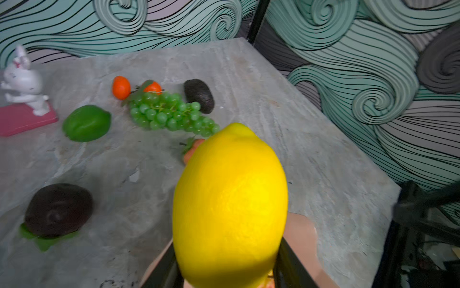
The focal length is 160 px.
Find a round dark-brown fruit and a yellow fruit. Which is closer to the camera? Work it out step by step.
Round dark-brown fruit: at (60, 209), depth ≈ 18.4 cm
Yellow fruit: at (230, 207), depth ≈ 6.9 cm
Comparison: 6.9 < 18.4
Closer: yellow fruit
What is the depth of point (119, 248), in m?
0.223
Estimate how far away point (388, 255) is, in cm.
33.6
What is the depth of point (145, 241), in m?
0.235
